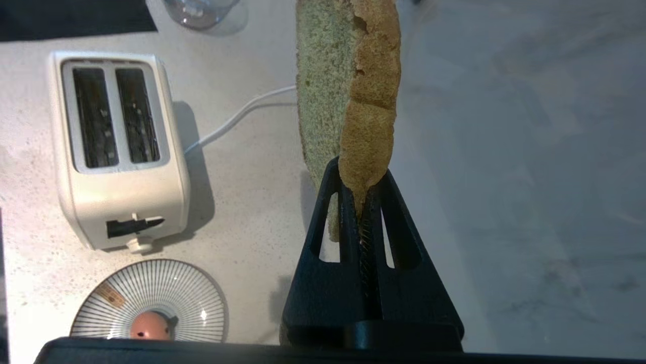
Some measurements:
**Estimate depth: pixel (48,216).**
I'd say 448 millimeters.

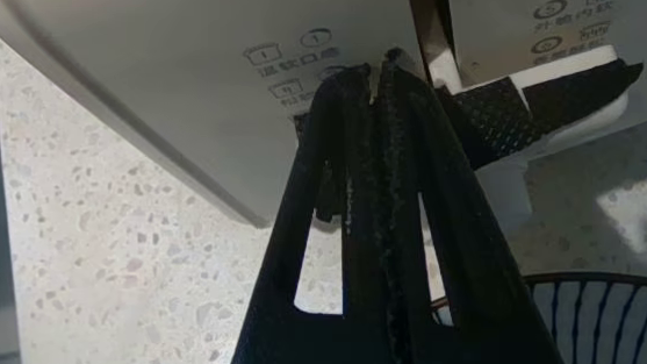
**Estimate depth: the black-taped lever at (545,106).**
I'd say 124 millimeters.

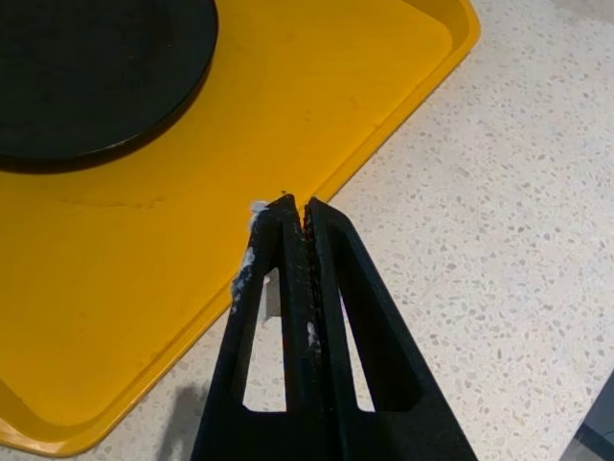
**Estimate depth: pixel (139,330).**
I'd say 316 millimeters.

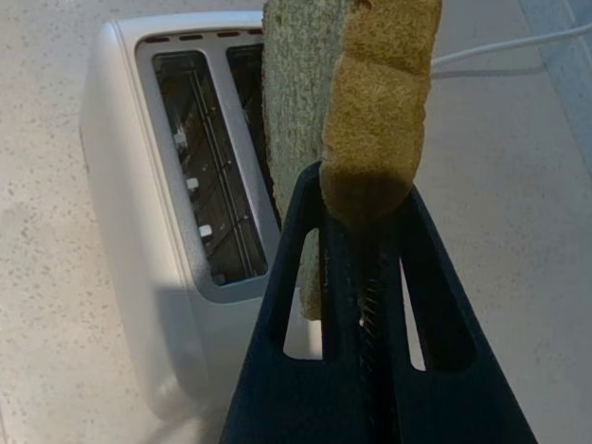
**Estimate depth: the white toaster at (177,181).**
I'd say 308 millimeters.

